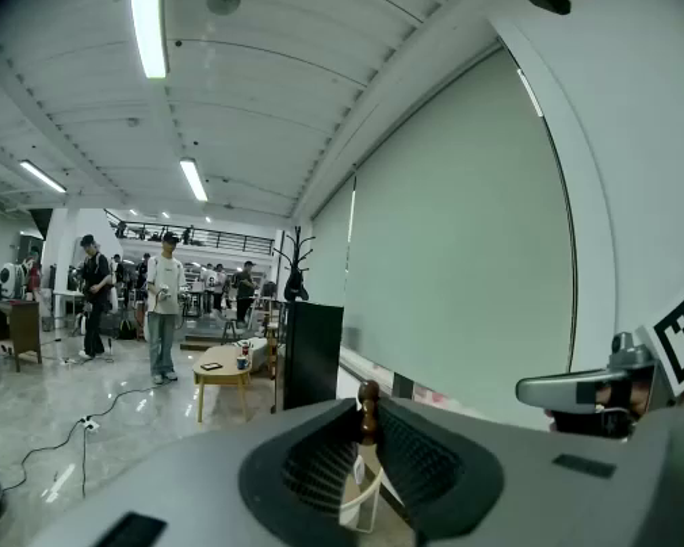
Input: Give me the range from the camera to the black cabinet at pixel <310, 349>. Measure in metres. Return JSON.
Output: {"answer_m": 1.343}
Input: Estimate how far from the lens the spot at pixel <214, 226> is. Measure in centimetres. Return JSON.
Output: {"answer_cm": 466.8}
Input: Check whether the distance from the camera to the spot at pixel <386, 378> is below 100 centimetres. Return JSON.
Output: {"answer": false}
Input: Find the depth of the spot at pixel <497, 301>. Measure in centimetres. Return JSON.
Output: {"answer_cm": 67.7}
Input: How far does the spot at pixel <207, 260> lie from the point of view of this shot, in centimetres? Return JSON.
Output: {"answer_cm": 461.1}
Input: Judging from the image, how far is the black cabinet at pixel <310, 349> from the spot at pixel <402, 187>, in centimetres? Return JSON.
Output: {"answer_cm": 132.0}
